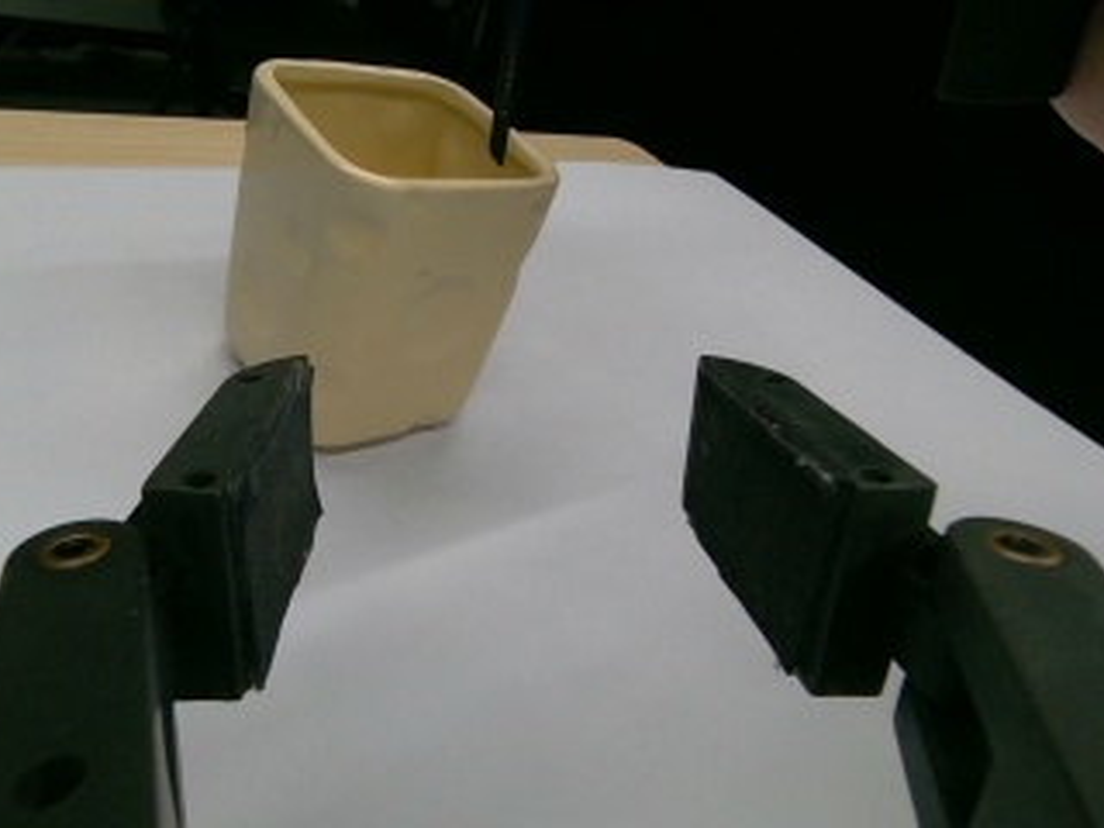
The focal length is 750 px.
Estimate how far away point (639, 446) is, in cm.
33.1
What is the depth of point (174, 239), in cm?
34.6
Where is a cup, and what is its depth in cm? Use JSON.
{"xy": [388, 222], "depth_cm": 20.8}
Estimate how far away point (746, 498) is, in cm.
9.3
